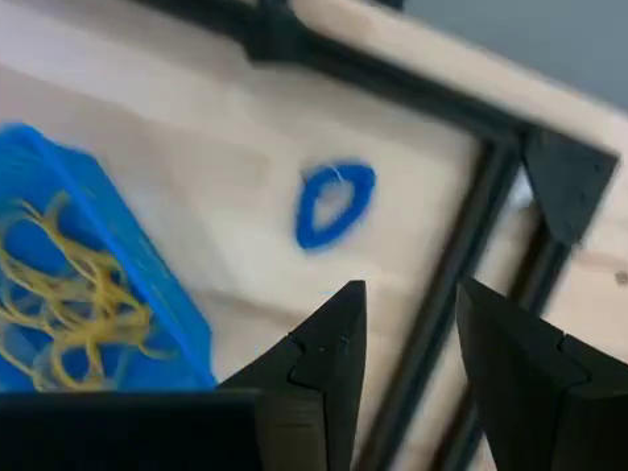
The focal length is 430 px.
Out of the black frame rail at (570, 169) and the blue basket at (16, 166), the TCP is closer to the black frame rail.
